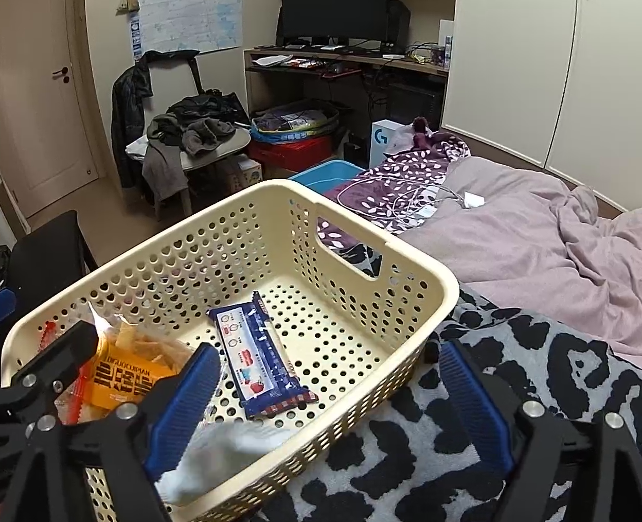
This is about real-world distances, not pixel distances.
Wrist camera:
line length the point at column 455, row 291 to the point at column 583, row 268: 512 millimeters.
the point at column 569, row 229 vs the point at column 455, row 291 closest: The point at column 455, row 291.
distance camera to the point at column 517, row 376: 175 millimeters.
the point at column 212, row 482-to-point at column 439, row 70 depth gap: 895 millimeters.
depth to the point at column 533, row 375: 174 millimeters.
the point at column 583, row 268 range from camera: 449 millimeters.
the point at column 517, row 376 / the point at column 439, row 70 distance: 1240 millimeters.
